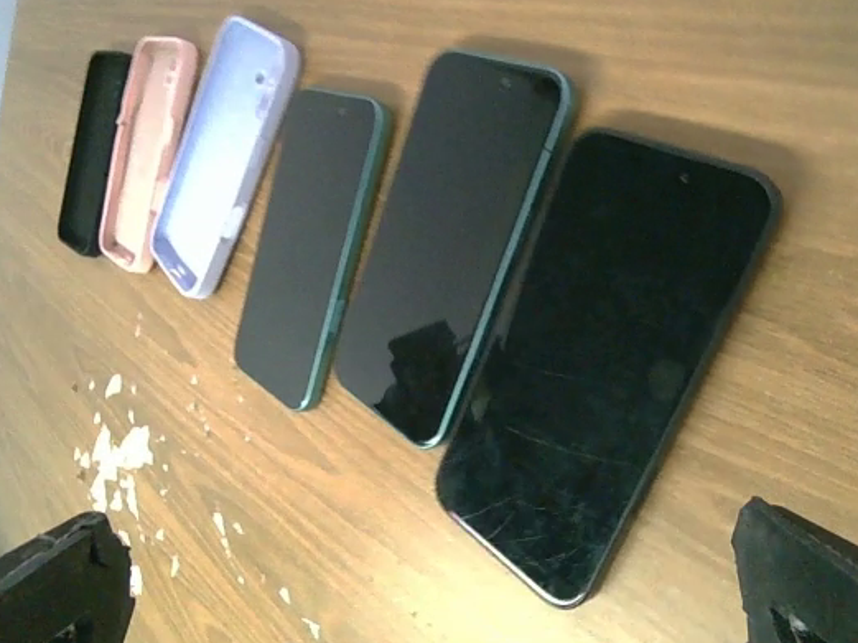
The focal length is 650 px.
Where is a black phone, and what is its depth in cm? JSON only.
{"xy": [333, 147], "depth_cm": 29.2}
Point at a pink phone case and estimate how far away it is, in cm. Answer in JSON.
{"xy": [157, 94], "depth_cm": 42.9}
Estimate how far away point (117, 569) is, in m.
0.093
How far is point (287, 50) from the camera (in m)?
0.322
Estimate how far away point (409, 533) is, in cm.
26.2
